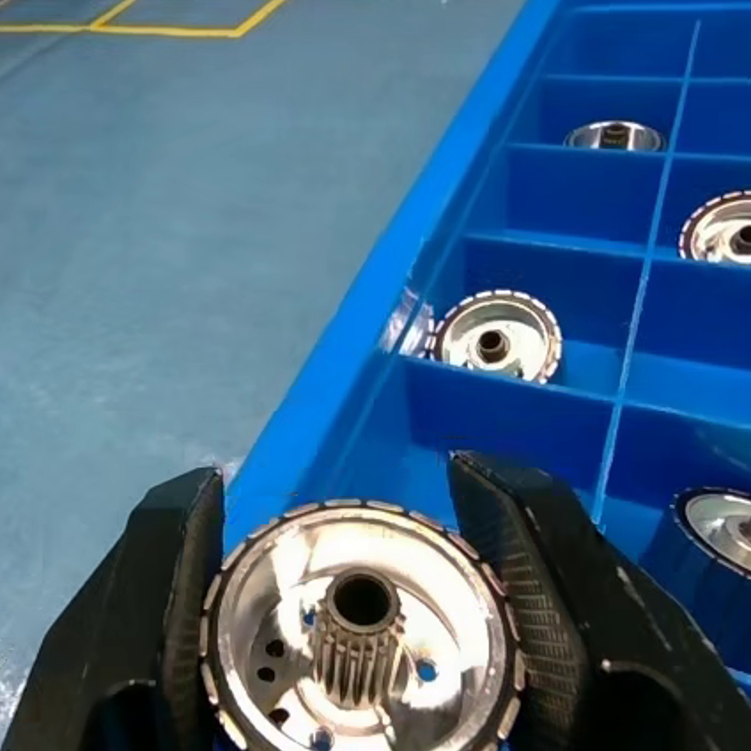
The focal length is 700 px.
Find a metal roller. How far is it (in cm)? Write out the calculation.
Pixel: (365, 670)
Opposite edges: (201, 653), (519, 653)
Size in the image = 519 − 201 = 318 px
Real size ≈ 3.6 cm
Distance = focal length × real size / size in the image = 700 × 3.6 / 318 = 7.9 cm
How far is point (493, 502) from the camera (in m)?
0.090
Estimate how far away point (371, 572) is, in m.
0.082
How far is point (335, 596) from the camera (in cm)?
8.1
